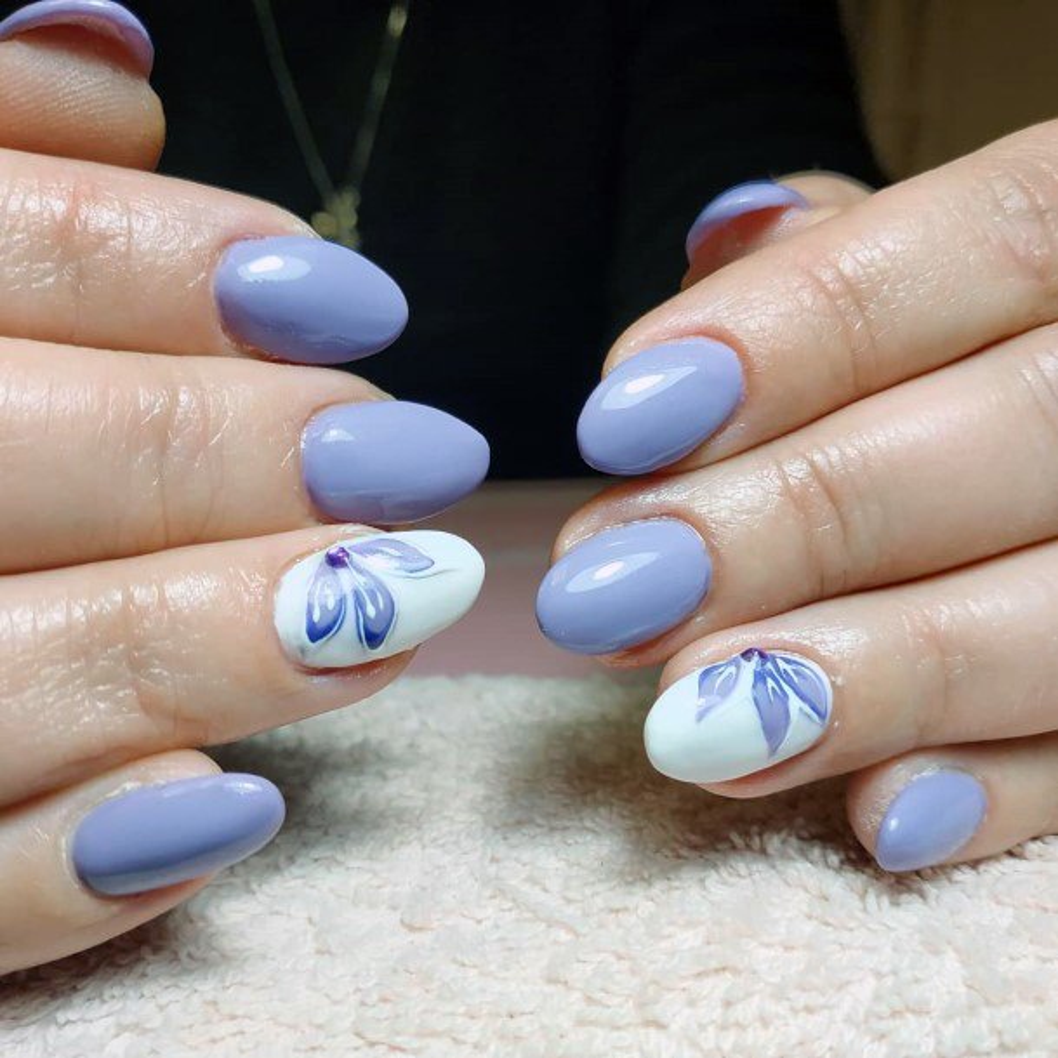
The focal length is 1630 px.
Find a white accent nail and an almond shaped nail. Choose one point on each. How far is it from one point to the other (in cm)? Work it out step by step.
White accent nail: at (376, 596), depth ≈ 12.9 cm
Almond shaped nail: at (174, 833), depth ≈ 12.3 cm
Difference in the image plane ≈ 2.3 cm
Depth difference = 12.9 − 12.3 = 0.6 cm
Total distance = √(difference in the image plane² + depth difference²) = √(2.3² + 0.6²) = 2.4 cm
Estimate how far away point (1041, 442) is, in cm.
13.4
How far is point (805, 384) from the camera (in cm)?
13.4
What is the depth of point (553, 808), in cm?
13.6
